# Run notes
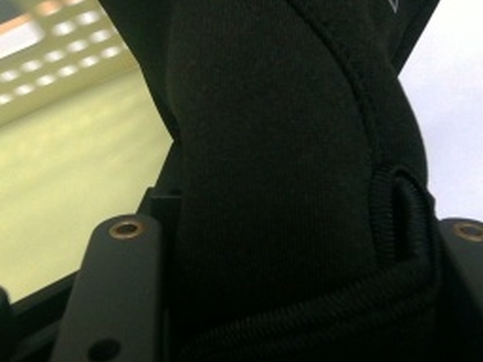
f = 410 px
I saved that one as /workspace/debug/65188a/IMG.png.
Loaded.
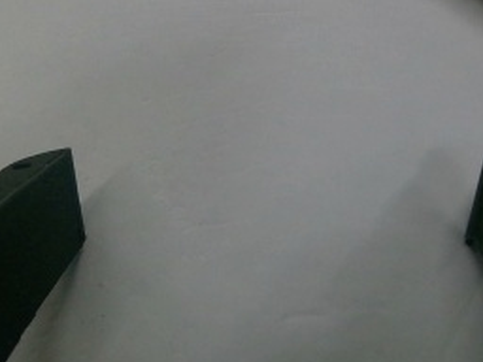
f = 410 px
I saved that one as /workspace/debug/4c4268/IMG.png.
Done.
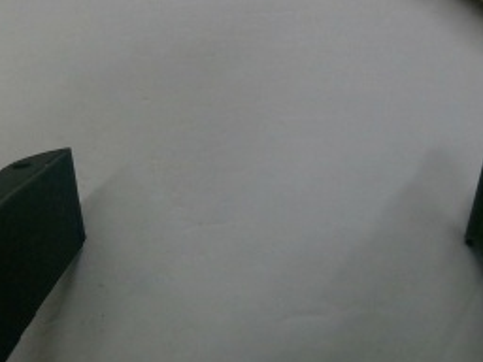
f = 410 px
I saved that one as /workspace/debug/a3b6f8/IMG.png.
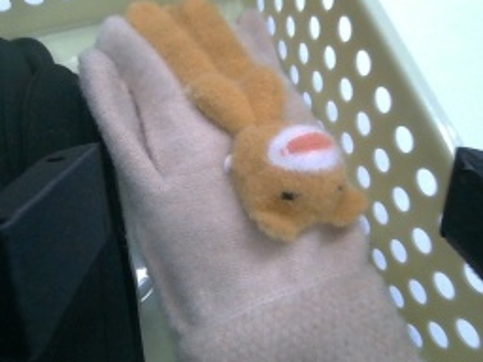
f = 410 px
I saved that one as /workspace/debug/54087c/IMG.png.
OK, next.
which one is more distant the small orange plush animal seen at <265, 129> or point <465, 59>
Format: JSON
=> {"answer": "point <465, 59>"}
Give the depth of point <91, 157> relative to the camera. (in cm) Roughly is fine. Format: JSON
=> {"answer_cm": 9}
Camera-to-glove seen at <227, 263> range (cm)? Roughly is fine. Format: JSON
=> {"answer_cm": 13}
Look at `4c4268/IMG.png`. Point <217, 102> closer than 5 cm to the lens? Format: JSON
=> {"answer": false}
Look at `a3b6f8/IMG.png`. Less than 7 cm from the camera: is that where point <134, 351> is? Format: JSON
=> {"answer": false}
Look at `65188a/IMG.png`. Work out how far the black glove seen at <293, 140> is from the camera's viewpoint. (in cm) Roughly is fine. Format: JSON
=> {"answer_cm": 7}
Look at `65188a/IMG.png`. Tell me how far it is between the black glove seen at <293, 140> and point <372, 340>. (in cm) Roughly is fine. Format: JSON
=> {"answer_cm": 4}
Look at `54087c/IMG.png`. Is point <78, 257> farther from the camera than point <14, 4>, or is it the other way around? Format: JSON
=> {"answer": "point <14, 4>"}
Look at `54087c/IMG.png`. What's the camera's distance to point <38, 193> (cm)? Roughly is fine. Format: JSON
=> {"answer_cm": 7}
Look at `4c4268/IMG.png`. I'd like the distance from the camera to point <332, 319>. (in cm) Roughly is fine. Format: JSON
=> {"answer_cm": 9}
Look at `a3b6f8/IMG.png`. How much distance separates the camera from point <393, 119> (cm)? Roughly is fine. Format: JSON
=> {"answer_cm": 11}
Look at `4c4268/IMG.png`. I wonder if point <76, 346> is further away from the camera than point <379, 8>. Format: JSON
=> {"answer": false}
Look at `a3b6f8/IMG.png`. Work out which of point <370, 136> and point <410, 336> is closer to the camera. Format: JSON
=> {"answer": "point <410, 336>"}
